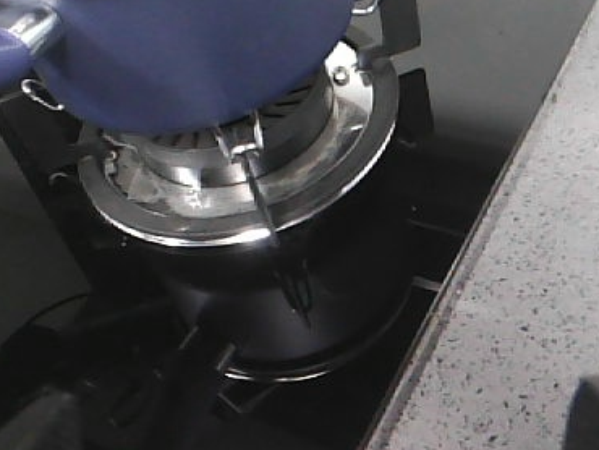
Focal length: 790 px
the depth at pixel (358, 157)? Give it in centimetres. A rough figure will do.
39 centimetres.

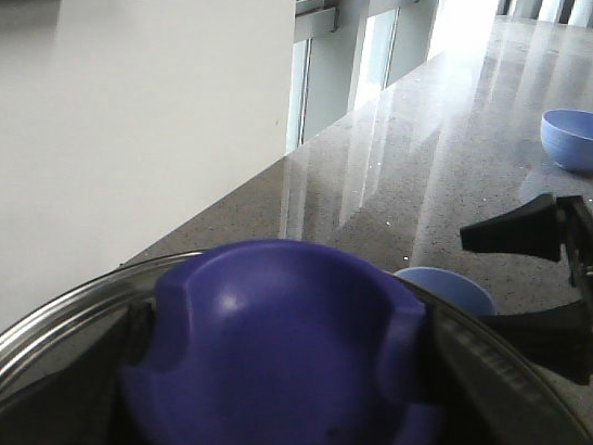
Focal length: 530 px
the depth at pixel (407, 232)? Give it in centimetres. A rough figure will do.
69 centimetres.

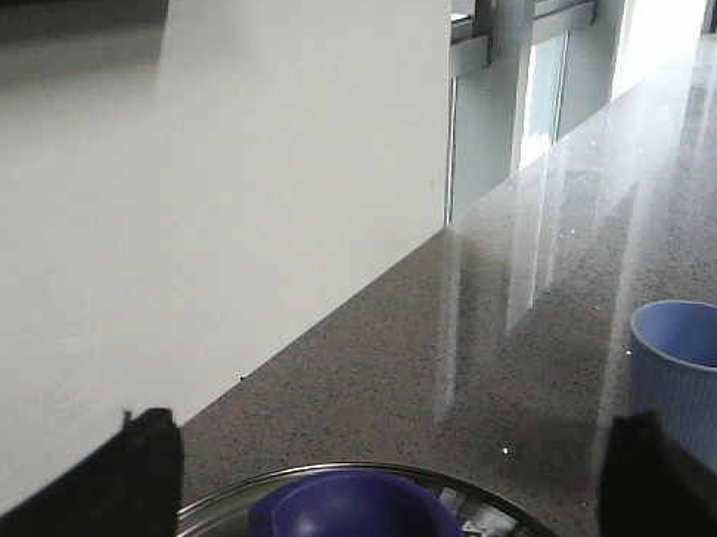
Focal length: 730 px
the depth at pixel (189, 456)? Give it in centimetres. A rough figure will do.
50 centimetres.

